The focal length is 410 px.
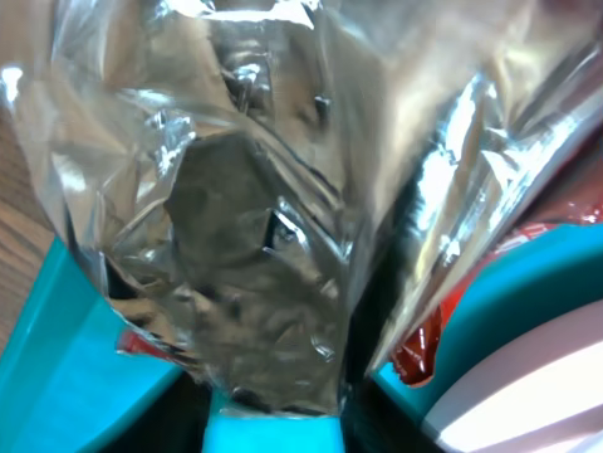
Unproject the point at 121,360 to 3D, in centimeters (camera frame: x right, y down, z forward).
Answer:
(-6.5, 4.8, 14.3)

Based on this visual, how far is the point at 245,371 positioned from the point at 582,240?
0.089 m

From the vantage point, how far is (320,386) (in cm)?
8.0

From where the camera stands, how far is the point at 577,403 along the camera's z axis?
118mm

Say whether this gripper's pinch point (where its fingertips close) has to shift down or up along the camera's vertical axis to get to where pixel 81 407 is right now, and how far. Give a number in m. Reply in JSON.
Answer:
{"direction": "down", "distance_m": 0.039}

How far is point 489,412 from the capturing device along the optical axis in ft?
0.379

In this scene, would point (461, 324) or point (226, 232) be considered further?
point (461, 324)

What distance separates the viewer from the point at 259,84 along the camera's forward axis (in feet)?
0.260

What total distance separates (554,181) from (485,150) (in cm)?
1.7

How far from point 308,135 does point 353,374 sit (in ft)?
0.153

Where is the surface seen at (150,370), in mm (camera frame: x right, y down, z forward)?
(-55, 52, 144)

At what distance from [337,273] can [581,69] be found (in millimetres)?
60

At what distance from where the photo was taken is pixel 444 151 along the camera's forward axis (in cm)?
7.7

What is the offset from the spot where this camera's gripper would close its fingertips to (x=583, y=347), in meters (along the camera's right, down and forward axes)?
(0.073, -0.005, 0.004)

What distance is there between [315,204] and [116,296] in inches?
1.69

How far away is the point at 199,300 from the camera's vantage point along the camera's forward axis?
7.8cm

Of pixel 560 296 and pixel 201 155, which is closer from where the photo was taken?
pixel 201 155

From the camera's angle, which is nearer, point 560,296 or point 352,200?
point 352,200

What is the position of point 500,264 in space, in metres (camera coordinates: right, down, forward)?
(0.052, 0.010, 0.110)

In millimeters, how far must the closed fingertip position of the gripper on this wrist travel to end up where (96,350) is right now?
82

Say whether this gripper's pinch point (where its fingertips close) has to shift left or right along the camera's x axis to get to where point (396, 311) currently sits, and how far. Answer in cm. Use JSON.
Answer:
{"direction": "right", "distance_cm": 2.5}

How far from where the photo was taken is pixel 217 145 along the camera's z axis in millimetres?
76

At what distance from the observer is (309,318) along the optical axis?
0.259 feet

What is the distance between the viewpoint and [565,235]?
0.105 metres
